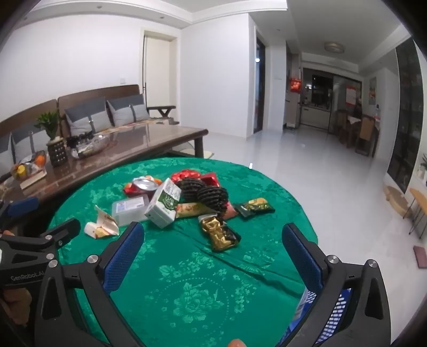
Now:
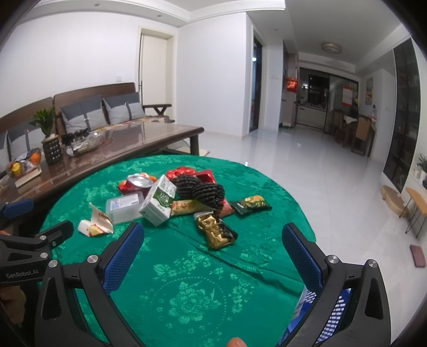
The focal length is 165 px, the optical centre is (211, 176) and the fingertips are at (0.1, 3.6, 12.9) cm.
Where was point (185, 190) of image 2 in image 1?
[190, 193]
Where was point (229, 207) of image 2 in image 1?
[233, 209]
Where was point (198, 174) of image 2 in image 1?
[203, 177]
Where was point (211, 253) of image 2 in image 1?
[215, 255]
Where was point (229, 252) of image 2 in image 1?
[232, 254]
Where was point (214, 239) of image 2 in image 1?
[217, 241]
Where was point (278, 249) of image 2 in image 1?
[280, 251]
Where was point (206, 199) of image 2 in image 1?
[211, 202]
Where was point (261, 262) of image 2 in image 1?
[264, 263]
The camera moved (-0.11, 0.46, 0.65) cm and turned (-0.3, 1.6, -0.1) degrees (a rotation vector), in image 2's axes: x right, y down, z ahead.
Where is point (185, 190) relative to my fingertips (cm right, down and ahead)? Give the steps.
Match in image 1: (190, 193)
Lens distortion: small
With the camera's turn undone = (190, 193) rotated by (0.3, -1.6, 0.1) degrees = (185, 192)
Disparity in y = 192 − 190 = 2 px, too small to triangulate
Estimated depth ≈ 34.3 cm
Right of the camera = (x − centre x) × depth ÷ focal length = (185 − 211) × 34.3 ÷ 165 = -5.4 cm
Down from the camera = (y − centre y) × depth ÷ focal length = (190 − 176) × 34.3 ÷ 165 = 2.9 cm
Offset = (right, down, depth) − fingertips = (-5.4, 2.9, 34.3) − (0.1, 3.6, 12.9) = (-5.5, -0.7, 21.4) cm
Between the fingers? no
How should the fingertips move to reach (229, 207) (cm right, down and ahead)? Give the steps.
Match in image 1: (233, 209)
Lens distortion: small
With the camera's turn undone = (233, 209) rotated by (0.3, -1.6, 0.1) degrees = (228, 208)
Disparity in x = 228 − 229 = -1 px, too small to triangulate
Estimated depth ≈ 33.6 cm
Right of the camera = (x − centre x) × depth ÷ focal length = (229 − 211) × 33.6 ÷ 165 = 3.7 cm
Down from the camera = (y − centre y) × depth ÷ focal length = (207 − 176) × 33.6 ÷ 165 = 6.3 cm
Offset = (right, down, depth) − fingertips = (3.7, 6.3, 33.6) − (0.1, 3.6, 12.9) = (3.6, 2.7, 20.7) cm
Between the fingers? no
